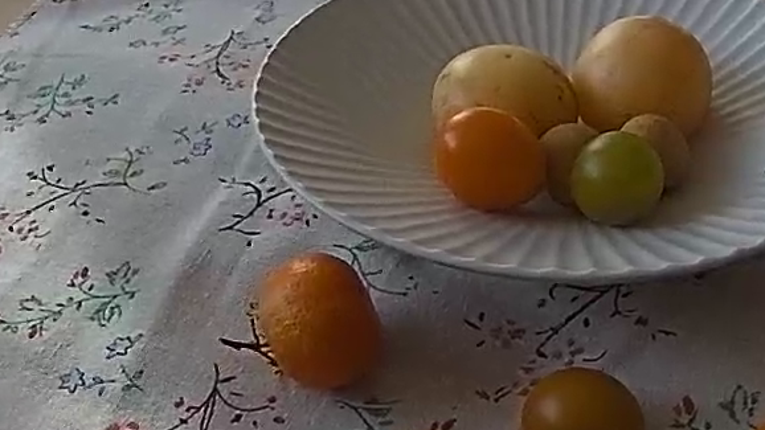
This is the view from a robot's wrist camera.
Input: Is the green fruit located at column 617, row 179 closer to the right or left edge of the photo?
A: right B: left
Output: A
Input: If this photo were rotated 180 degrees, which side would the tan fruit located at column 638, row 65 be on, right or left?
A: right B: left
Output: B
